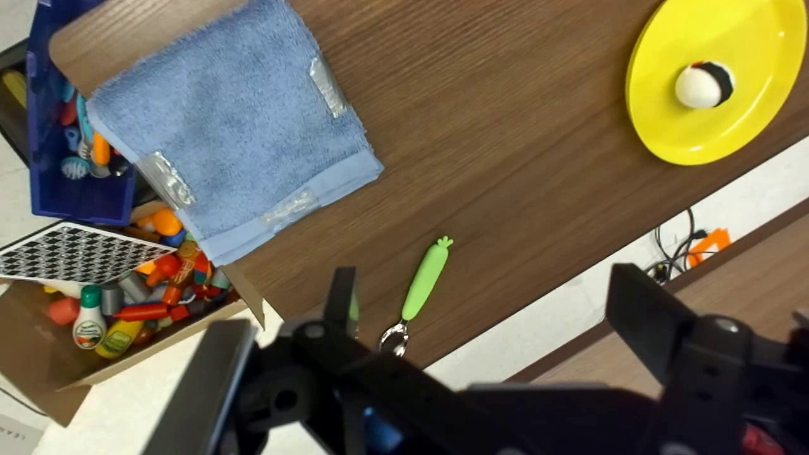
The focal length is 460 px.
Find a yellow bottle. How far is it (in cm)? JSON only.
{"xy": [117, 339], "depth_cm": 102.7}
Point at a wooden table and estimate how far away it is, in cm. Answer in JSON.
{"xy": [505, 158], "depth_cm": 43.8}
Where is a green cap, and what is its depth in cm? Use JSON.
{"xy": [90, 296], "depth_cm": 97.2}
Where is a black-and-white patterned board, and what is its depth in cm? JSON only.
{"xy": [82, 252], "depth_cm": 83.3}
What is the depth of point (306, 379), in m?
0.10
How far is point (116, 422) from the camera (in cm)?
124.1
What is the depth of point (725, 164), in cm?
49.2
